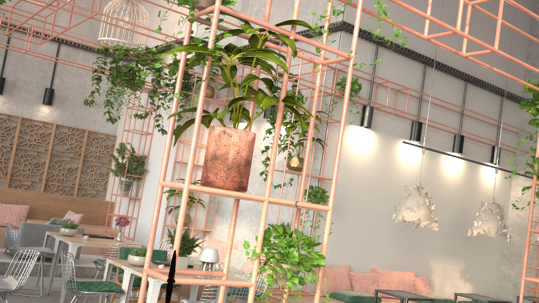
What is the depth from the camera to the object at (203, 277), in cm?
630.9
